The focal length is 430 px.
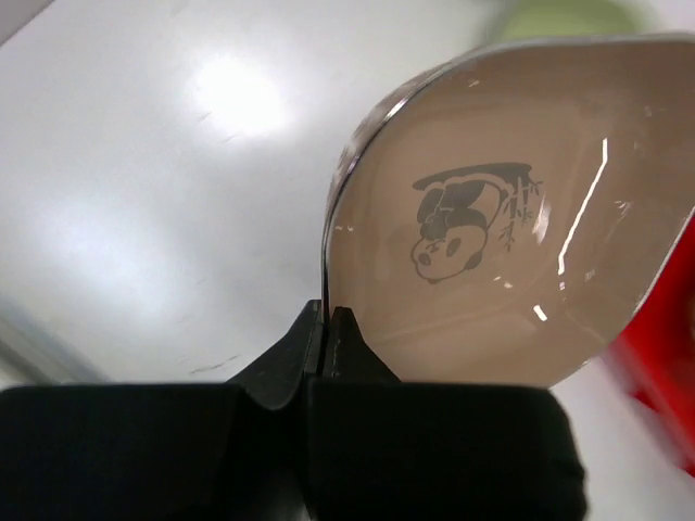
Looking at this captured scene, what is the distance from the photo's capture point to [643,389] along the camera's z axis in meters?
0.437

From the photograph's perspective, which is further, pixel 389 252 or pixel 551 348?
pixel 551 348

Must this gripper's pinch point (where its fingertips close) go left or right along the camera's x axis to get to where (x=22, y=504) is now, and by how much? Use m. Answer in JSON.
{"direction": "left", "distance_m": 0.016}

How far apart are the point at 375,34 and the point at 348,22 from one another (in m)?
0.022

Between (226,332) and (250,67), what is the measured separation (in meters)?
0.207

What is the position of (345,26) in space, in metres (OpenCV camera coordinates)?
(-0.001, -0.177, 0.314)

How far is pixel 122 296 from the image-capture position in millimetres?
330

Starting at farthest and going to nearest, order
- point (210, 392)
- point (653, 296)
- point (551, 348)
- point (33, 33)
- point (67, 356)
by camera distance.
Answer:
point (653, 296), point (67, 356), point (33, 33), point (551, 348), point (210, 392)

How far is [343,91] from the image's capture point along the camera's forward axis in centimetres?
32.5

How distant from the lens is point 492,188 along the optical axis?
188mm

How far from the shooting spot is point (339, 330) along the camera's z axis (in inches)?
4.45

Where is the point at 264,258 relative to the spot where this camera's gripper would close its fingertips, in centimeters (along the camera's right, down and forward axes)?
(-6.1, -2.1, 19.6)

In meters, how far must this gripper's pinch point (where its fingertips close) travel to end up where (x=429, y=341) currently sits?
0.080

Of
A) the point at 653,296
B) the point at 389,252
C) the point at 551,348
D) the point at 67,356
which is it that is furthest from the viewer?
the point at 653,296

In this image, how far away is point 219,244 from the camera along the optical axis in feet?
1.100

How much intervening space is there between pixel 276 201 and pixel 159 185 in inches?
3.43

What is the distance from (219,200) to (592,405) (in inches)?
17.04

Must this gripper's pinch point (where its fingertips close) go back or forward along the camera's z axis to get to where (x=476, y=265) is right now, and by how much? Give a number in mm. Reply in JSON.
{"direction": "forward", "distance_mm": 56}

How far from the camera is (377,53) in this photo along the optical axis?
0.323m

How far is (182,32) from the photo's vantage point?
294 mm

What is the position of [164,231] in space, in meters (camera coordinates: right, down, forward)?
(-0.140, -0.025, 0.324)

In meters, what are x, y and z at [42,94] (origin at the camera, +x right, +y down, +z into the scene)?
(-0.207, -0.115, 0.287)

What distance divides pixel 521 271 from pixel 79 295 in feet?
1.027

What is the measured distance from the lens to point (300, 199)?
33.9cm

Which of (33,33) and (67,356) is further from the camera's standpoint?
(67,356)

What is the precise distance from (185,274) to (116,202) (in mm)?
72

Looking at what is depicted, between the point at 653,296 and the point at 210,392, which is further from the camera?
the point at 653,296
